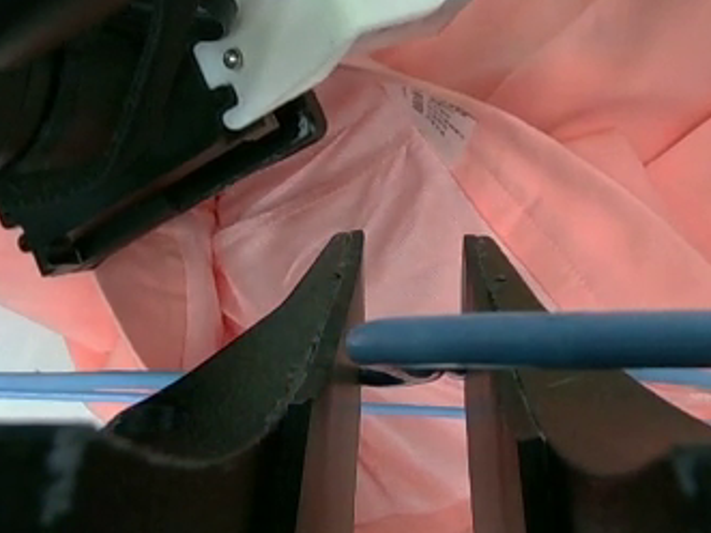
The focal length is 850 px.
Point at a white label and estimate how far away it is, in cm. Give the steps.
Position in the image: (441, 121)
Edges: (407, 86), (465, 144)
Span in the image = sqrt((465 - 407)**2 + (144 - 86)**2) = 82 px
True span ~ 2.8 cm
Distance = focal length * true span / span in the image = 850 * 2.8 / 82 = 29.0 cm
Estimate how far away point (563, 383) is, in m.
0.092
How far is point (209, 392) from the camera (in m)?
0.083
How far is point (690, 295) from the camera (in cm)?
28.7
